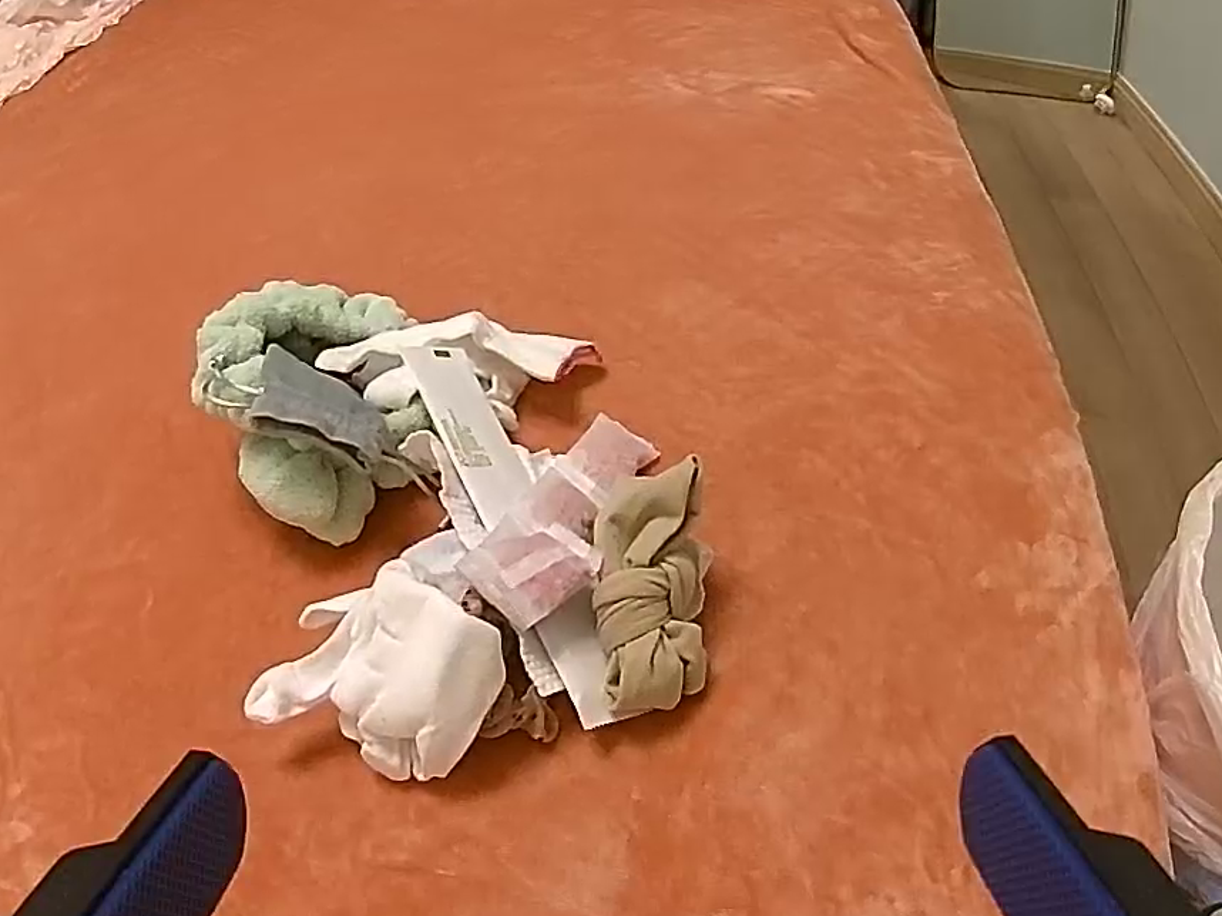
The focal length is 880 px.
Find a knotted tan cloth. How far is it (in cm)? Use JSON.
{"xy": [651, 566], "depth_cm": 37.4}
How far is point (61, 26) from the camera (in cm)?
136.3
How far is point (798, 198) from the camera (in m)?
0.638
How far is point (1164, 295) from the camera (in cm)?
128.1
